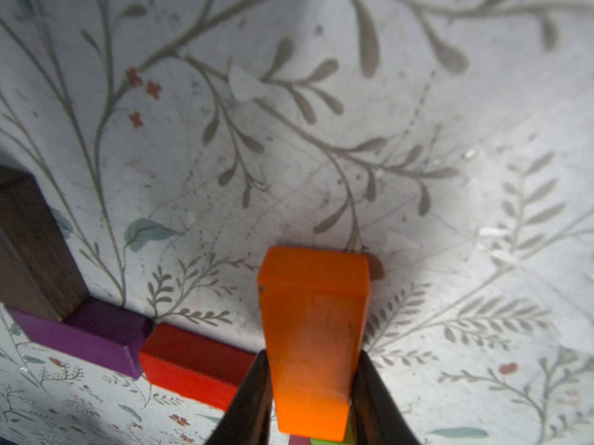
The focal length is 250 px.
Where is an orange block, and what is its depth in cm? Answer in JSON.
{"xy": [315, 284], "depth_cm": 6.6}
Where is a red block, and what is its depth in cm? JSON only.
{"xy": [191, 365], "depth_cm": 10.6}
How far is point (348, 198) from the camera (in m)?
0.07
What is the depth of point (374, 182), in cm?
6.1
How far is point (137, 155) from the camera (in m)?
0.07
